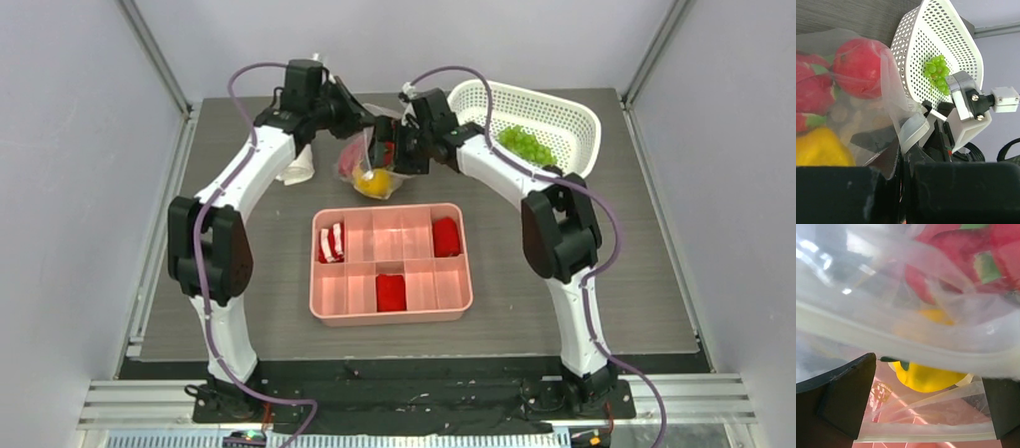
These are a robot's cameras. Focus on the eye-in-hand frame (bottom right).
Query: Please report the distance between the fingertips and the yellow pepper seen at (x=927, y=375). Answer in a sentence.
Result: I estimate 1.9cm.
